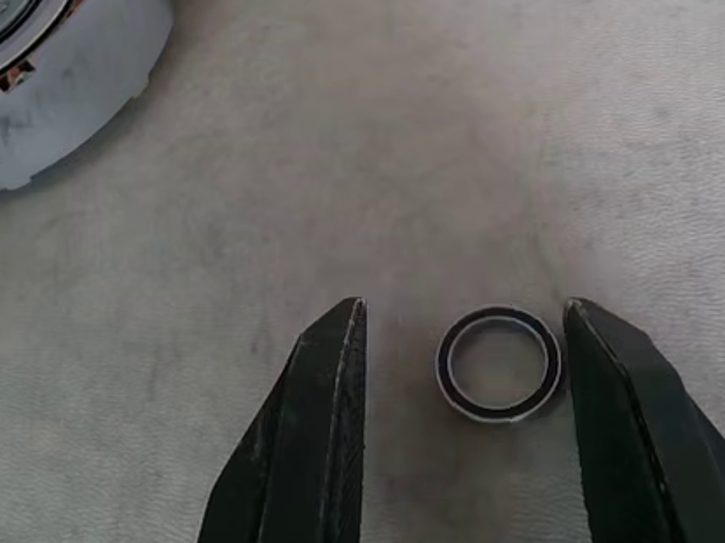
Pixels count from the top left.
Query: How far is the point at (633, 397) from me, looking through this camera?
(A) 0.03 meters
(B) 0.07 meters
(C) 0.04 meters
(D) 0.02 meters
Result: (B) 0.07 meters
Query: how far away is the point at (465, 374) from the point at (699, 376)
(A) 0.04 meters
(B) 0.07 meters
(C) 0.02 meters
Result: (A) 0.04 meters
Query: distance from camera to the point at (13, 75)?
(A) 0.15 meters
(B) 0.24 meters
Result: (A) 0.15 meters
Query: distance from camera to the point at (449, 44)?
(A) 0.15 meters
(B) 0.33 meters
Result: (A) 0.15 meters
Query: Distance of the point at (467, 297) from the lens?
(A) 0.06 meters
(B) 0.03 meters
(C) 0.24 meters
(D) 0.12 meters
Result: (D) 0.12 meters
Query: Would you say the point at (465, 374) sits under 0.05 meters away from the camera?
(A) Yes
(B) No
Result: (B) No
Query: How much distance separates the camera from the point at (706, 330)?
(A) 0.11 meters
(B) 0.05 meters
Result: (A) 0.11 meters
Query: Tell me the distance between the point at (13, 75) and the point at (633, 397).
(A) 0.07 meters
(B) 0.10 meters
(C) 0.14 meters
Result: (C) 0.14 meters
